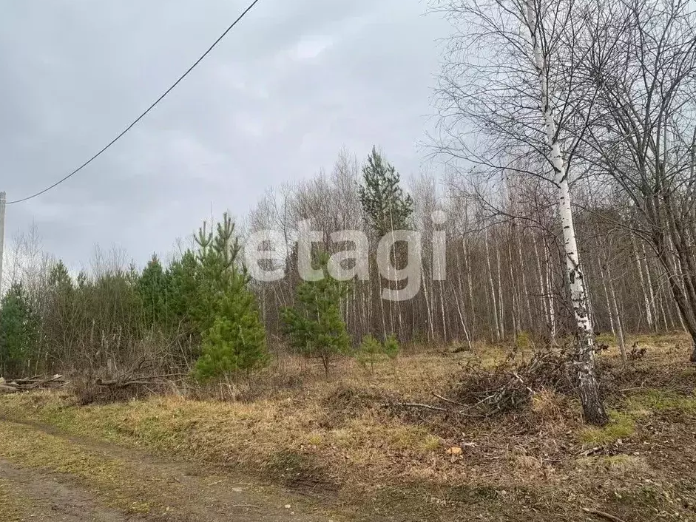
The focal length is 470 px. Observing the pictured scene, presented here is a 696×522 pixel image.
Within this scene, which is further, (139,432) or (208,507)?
(139,432)

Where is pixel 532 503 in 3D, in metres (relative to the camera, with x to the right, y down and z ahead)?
(1.60, 2.11, 4.14)

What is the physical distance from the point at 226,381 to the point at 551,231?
775 centimetres

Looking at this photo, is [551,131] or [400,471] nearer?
[400,471]

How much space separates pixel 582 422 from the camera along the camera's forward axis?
587 centimetres

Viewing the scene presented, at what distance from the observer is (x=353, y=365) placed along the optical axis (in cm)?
1637

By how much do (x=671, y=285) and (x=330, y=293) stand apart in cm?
881

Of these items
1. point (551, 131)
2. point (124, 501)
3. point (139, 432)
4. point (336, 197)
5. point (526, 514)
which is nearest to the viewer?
point (526, 514)

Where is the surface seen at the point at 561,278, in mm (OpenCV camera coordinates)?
(3228, 262, 7160)

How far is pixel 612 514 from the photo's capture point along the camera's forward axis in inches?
154

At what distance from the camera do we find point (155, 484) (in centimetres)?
530

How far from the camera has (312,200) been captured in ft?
95.8

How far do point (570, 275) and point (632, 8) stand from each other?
4273 millimetres

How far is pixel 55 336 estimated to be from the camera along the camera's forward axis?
2205cm

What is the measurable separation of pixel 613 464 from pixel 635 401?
271 centimetres

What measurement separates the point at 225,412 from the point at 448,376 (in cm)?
524

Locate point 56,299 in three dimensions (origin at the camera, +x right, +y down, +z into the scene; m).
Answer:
(-13.81, 1.80, 22.39)

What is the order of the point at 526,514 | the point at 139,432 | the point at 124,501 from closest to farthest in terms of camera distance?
the point at 526,514 → the point at 124,501 → the point at 139,432

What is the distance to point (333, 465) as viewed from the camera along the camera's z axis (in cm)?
546

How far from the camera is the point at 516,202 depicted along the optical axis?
7286 mm

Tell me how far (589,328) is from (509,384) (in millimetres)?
1628

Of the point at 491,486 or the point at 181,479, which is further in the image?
the point at 181,479

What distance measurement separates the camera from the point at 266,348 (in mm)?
12677
